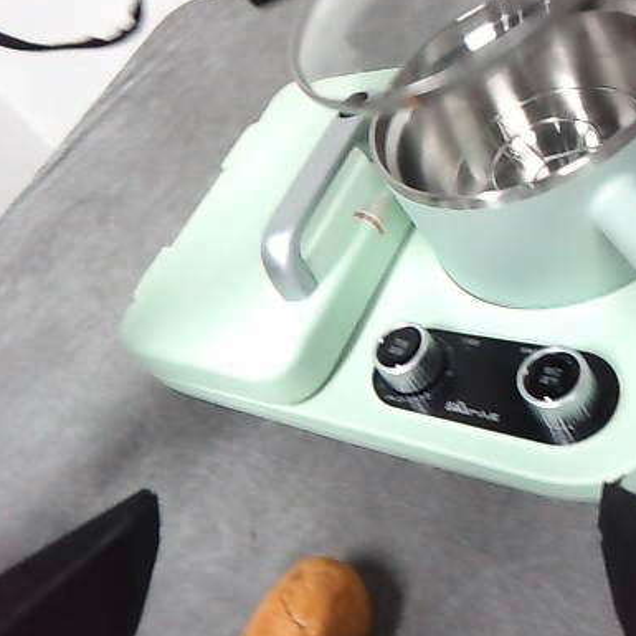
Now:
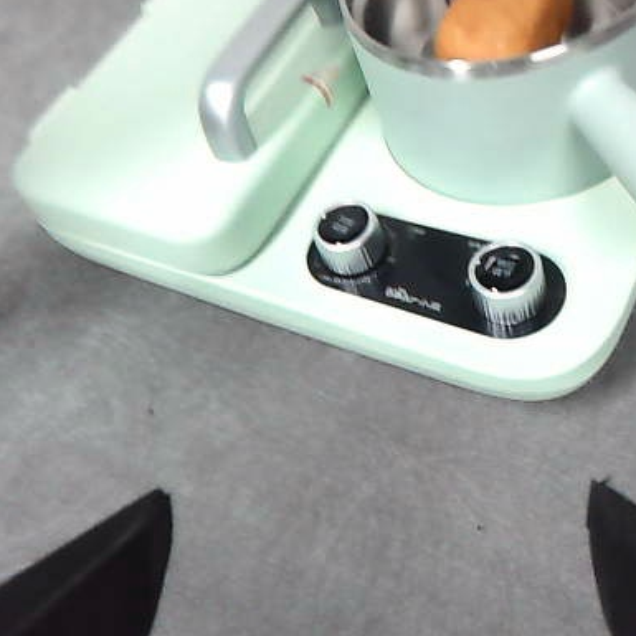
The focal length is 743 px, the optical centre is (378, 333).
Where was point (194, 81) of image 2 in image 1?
[259, 232]
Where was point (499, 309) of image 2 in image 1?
[553, 416]
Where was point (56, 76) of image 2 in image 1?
[163, 228]
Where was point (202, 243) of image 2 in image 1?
[276, 379]
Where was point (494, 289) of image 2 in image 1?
[545, 398]
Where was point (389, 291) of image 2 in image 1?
[448, 405]
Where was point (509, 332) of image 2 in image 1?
[569, 436]
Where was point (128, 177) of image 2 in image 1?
[212, 325]
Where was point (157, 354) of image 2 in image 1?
[257, 478]
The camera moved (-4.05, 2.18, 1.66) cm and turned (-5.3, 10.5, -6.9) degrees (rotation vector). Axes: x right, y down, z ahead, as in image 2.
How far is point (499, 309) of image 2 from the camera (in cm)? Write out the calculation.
Match in image 1: (553, 416)
Lens distortion: small
With the camera's turn undone = (553, 416) rotated by (5.3, -10.5, 6.9) degrees = (407, 357)
Parallax in x = 407 - 499 = -92 px
Pixels from centre = 407 - 378 = 29 px
Depth = (focal length × move right - pixels from centre × move ahead) / parallax = (743 × (-4.05) - 29 × 1.66) / (-92) = (-3009.15 - 48.14) / (-92) = -3057.29 / (-92) = 33.2 cm
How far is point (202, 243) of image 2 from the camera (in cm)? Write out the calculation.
Match in image 1: (276, 379)
Lens distortion: small
With the camera's turn undone = (276, 379) rotated by (5.3, -10.5, 6.9) degrees = (132, 289)
Parallax in x = 132 - 202 = -70 px
Pixels from centre = 132 - 378 = -246 px
Depth = (focal length × move right - pixels from centre × move ahead) / parallax = (743 × (-4.05) - (-246) × 1.66) / (-70) = (-3009.15 - (-408.36)) / (-70) = -2600.79 / (-70) = 37.2 cm
